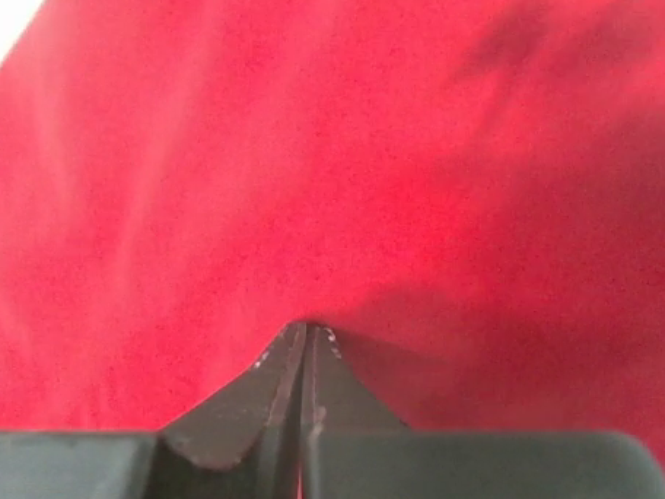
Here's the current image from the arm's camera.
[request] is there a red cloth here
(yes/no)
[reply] yes
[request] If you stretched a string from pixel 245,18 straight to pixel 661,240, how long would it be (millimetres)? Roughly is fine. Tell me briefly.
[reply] About 111 mm apart.
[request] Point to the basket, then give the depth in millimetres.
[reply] No basket in view, so I can't say.
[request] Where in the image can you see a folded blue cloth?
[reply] I can't answer that: there isn't a folded blue cloth in the photo.
